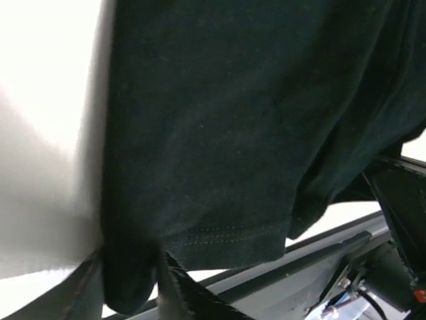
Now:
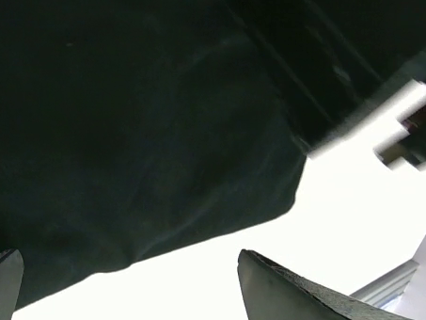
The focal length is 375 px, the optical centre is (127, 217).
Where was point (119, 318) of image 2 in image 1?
out of view
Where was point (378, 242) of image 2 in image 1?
out of view
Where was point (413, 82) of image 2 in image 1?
out of view
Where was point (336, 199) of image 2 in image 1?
out of view
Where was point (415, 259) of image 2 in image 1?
out of view
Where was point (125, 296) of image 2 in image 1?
out of view
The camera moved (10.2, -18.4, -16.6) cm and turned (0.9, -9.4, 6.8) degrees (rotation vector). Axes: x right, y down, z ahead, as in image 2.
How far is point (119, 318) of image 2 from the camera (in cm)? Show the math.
In image 1: out of view, so can't triangulate
Depth ~ 27.7 cm
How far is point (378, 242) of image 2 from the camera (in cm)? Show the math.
In image 1: out of view, so can't triangulate
Depth ~ 45.2 cm
